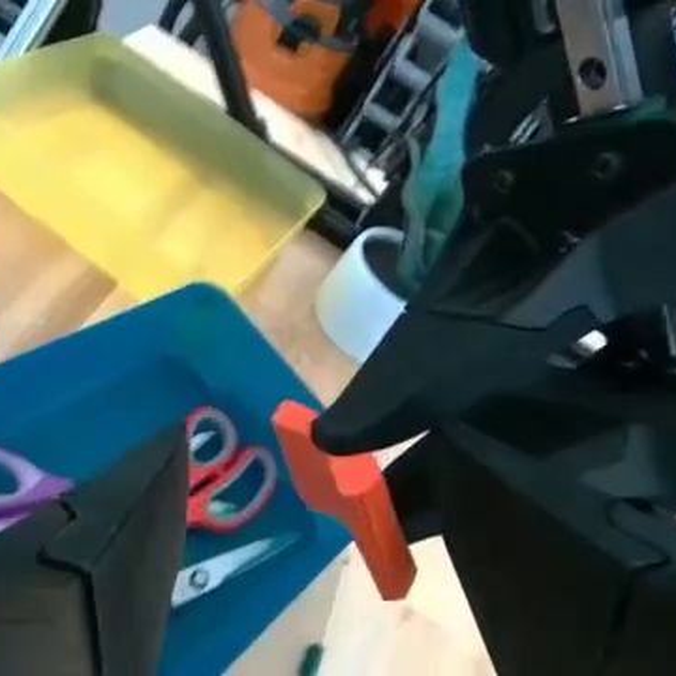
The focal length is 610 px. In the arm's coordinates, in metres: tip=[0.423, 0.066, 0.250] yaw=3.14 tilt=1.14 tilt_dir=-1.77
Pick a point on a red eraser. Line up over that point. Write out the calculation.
Red eraser: pixel (344, 492)
Where the gripper would land: (309, 445)
Error right in the image ≈ 0.004 m
Error up in the image ≈ -0.010 m
Image right, in the arm's axes = (cos(yaw), sin(yaw)) = (cos(3.14), sin(3.14)) = (-1.000, 0.002)
Image up, in the arm's axes = (-sin(yaw), cos(yaw)) = (-0.002, -1.000)
Move = error right × image right + error up × image up = 0.004 × (-1.000, 0.002) + (-0.010) × (-0.002, -1.000) = (-0.004, 0.010) m
Target = tip + move = (0.423, 0.066) + (-0.004, 0.010) = (0.419, 0.076) m
Length of the move = √((-0.004)² + 0.010²) = 0.011 m
Already lined up (within 0.02 m)? 0.011 < 0.02, so yes
